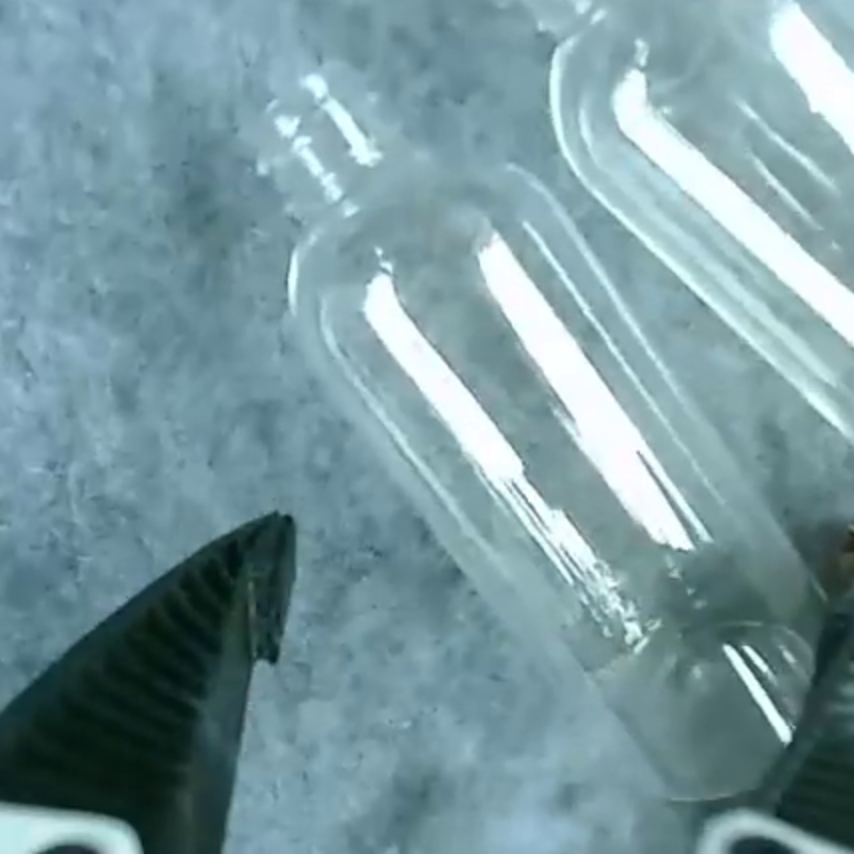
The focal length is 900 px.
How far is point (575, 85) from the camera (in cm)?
14.3
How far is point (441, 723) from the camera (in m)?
0.157
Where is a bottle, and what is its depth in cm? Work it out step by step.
Location: (465, 329)
Edges: (421, 509), (645, 345)
Span in pixels = √((645 - 421)² + (509 - 345)²) = 278 px
Actual span ≈ 4.6 cm
Depth = focal length · actual span / span in pixels = 900 · 4.6 / 278 = 14.9 cm
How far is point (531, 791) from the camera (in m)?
0.160
